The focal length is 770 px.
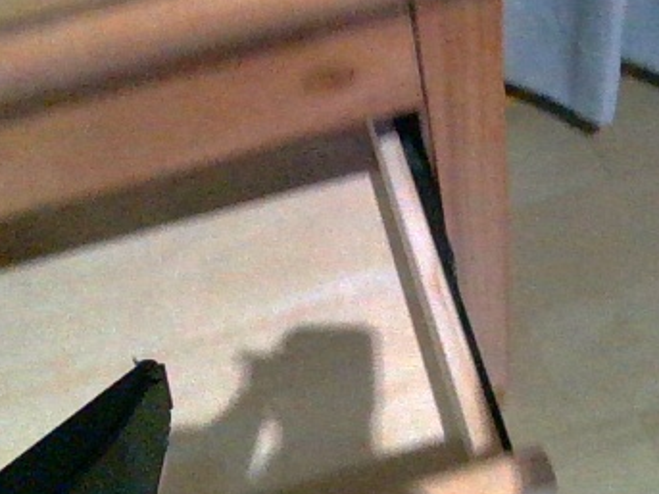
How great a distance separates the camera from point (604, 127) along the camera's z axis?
2.843ft

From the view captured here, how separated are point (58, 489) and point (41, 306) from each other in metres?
0.411

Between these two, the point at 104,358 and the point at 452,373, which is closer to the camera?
the point at 452,373

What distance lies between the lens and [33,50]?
281mm

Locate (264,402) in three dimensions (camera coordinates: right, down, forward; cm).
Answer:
(-3.3, 8.0, 40.5)

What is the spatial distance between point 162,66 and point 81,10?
3.7cm

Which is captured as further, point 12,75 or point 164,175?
point 164,175

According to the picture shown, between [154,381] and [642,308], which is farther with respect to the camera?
[642,308]

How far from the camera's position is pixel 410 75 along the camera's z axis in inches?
13.08

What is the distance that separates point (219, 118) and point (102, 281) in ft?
0.574

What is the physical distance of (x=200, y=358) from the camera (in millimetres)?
426

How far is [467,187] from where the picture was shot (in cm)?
40.0

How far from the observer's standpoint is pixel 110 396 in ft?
0.309

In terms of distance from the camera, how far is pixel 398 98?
1.125 feet

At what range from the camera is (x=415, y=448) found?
0.374 m

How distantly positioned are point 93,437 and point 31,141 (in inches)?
10.54

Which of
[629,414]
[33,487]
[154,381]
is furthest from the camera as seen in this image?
[629,414]

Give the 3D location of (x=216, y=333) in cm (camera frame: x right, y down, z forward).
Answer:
(-6.1, 4.7, 43.3)

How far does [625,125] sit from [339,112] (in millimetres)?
628

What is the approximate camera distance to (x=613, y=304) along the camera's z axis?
2.431 feet

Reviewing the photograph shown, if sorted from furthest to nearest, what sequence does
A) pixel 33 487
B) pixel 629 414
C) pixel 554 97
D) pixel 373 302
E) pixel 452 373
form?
pixel 554 97
pixel 629 414
pixel 373 302
pixel 452 373
pixel 33 487

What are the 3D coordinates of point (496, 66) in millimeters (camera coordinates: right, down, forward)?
(75, -81, 336)

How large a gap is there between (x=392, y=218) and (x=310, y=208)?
57mm
